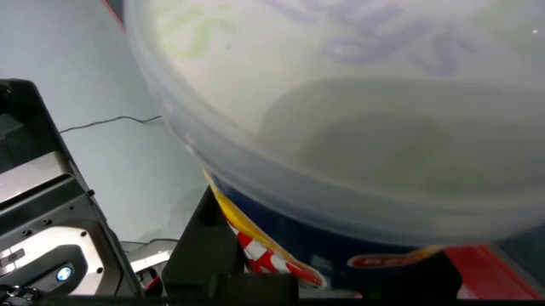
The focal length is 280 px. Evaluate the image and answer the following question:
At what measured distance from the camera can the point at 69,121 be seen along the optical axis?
1.387 meters

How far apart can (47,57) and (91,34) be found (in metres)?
0.272

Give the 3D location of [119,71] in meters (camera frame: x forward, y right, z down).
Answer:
(1.499, -0.814, -0.438)

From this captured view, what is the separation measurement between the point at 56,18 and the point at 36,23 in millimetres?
127

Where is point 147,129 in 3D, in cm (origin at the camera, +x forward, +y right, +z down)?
(134.7, -59.4, -11.3)

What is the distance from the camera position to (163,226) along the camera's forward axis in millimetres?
1153

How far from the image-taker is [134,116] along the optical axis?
1.372 m

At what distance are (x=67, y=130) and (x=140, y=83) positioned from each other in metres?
0.417

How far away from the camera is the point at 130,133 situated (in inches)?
53.09

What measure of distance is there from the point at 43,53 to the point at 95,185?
96.0 centimetres

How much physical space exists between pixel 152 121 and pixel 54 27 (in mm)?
1008

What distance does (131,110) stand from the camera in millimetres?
1389

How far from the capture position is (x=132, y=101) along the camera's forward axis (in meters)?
1.411

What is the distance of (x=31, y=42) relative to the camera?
1.650m

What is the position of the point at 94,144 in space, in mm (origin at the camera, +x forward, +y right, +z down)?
(1345, -853, -43)

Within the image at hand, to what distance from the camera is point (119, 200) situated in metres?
1.212

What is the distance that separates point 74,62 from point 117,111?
0.479m

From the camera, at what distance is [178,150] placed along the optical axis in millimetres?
1283
